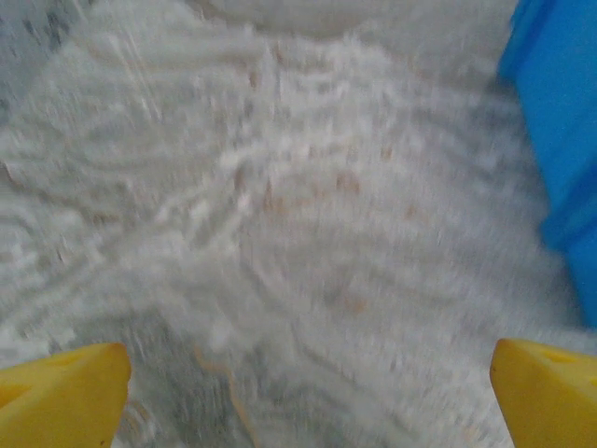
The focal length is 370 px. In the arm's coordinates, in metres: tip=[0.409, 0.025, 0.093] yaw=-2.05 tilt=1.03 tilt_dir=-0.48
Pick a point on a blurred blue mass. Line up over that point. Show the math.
Blurred blue mass: at (560, 112)
Spot straight below the gripper: (308, 404)
Error right in the image ≈ 0.138 m
Error up in the image ≈ 0.138 m
Image right, in the arm's axes = (cos(yaw), sin(yaw)) = (cos(-2.05), sin(-2.05)) = (-0.461, -0.887)
Image up, in the arm's axes = (-sin(yaw), cos(yaw)) = (0.887, -0.461)
Move = error right × image right + error up × image up = 0.138 × (-0.461, -0.887) + 0.138 × (0.887, -0.461) = (0.059, -0.186) m
Goal = tip + move = (0.409, 0.025) + (0.059, -0.186) = (0.468, -0.161) m
Length of the move = √(0.059² + (-0.186)²) = 0.195 m
Already lined up (within 0.02 m)? 0.195 ≥ 0.02, so no
